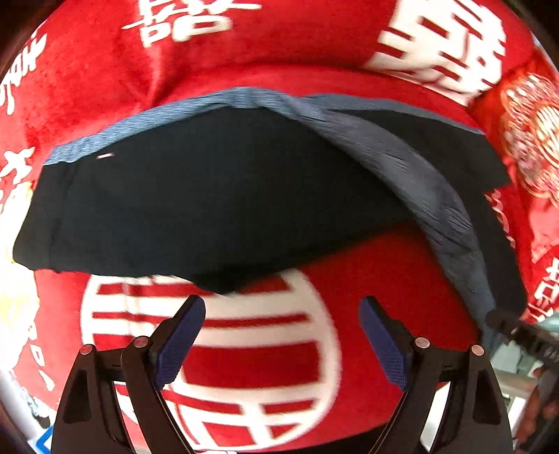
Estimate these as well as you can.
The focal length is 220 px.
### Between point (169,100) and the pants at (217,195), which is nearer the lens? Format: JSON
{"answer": "pants at (217,195)"}

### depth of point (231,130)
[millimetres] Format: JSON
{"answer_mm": 202}

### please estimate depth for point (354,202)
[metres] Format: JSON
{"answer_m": 0.181}

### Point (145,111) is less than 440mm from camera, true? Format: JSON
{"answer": true}

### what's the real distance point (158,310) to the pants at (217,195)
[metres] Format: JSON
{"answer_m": 0.113}

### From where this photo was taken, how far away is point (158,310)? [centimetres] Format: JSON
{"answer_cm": 14.8}

